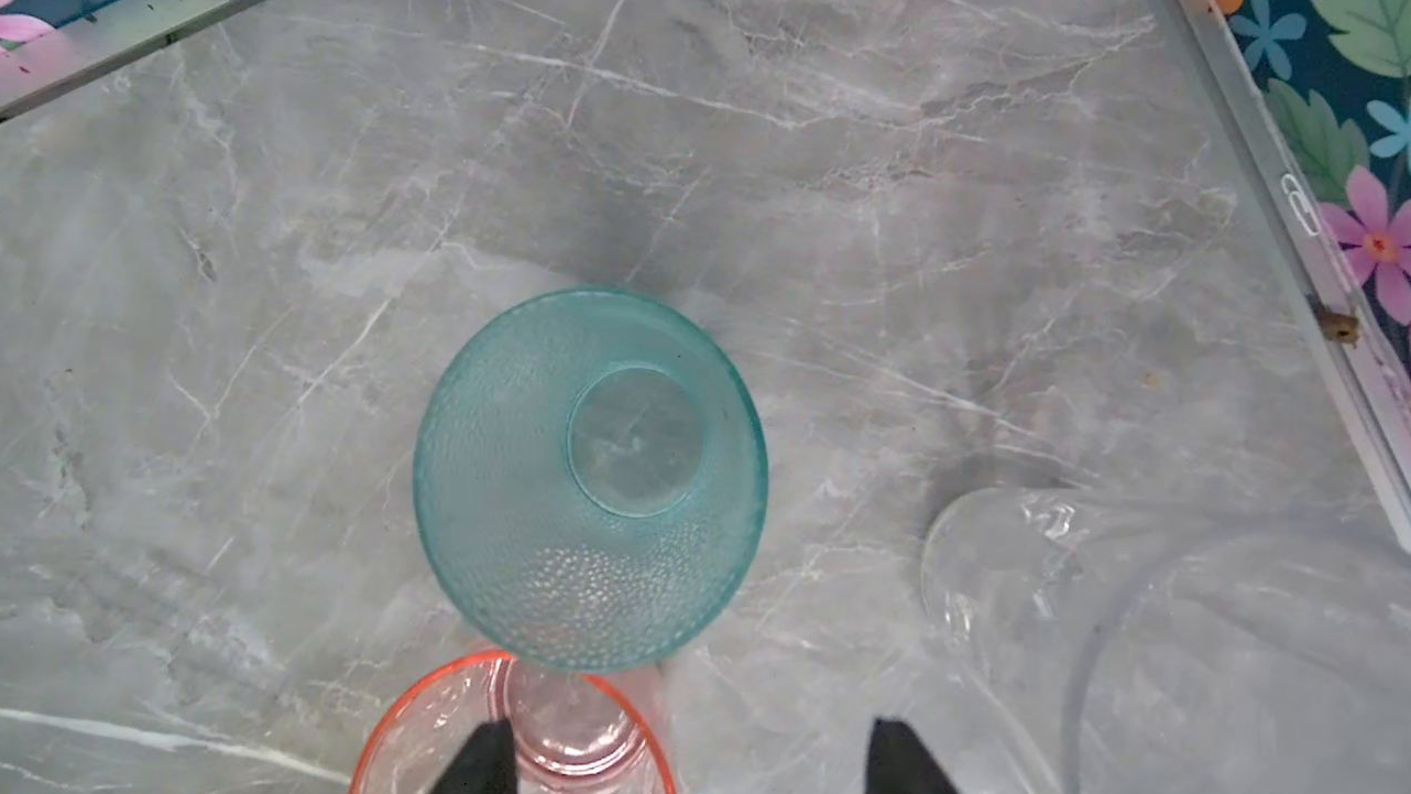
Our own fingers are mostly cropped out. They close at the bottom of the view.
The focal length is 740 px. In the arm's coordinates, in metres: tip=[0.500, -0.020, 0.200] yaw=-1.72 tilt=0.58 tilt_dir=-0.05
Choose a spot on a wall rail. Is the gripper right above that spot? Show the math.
Wall rail: pixel (1294, 215)
Where the gripper would land: (695, 617)
Gap right in the picture ~ 0.257 m
Gap up in the picture ~ 0.123 m
Picture right, in the arm's axes = (cos(yaw), sin(yaw)) = (cos(-1.72), sin(-1.72)) = (-0.149, -0.989)
Picture up, in the arm's axes = (-sin(yaw), cos(yaw)) = (0.989, -0.149)
Move = gap right * picture right + gap up * picture up = 0.257 * (-0.149, -0.989) + 0.123 * (0.989, -0.149) = (0.083, -0.272) m
Target = tip + move = (0.500, -0.020) + (0.083, -0.272) = (0.583, -0.292) m
Distance to move = sqrt(0.083**2 + (-0.272)**2) = 0.284 m
Lined up (within 0.02 m)? 0.284 >= 0.02, so no
